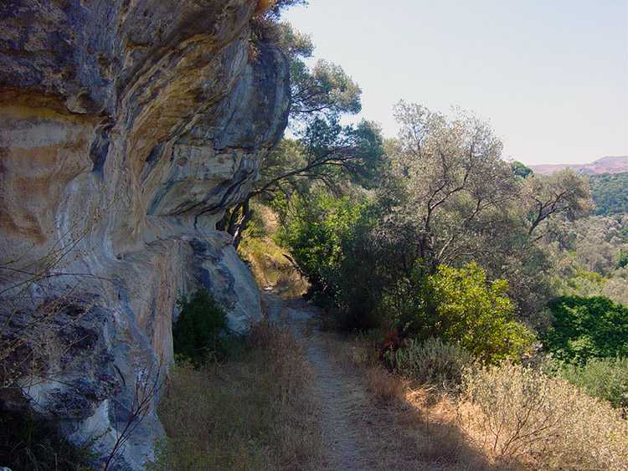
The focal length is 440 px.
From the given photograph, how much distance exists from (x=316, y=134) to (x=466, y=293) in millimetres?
9667

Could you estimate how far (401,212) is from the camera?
1066cm

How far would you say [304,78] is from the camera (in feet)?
52.1

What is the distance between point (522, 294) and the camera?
1130cm

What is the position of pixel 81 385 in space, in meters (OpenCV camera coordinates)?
(-1.52, 0.98, 2.87)

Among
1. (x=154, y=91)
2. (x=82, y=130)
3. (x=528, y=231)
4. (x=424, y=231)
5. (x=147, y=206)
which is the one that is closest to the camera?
(x=82, y=130)

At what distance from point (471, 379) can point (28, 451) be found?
5.95 m

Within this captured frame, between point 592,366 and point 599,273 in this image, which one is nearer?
point 592,366

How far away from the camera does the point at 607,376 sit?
30.5ft

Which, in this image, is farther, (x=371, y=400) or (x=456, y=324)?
(x=456, y=324)

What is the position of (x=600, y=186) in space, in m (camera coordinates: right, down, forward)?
(47.65, -8.07, 73.12)

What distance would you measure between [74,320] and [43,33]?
6.47 feet

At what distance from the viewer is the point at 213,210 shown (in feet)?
37.8

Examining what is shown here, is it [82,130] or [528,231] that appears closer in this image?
[82,130]

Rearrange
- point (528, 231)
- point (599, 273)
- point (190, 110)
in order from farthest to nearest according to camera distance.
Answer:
point (599, 273) > point (528, 231) > point (190, 110)

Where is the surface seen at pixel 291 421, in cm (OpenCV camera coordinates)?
(-28, 233, 552)

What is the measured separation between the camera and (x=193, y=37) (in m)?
5.21

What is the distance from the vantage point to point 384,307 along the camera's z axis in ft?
35.0

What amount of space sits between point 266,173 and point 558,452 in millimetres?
13505

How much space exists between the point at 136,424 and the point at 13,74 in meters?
2.65

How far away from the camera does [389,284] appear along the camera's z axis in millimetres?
10703

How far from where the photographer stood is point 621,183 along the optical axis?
72062 mm

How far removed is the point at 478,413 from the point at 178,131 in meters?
6.26
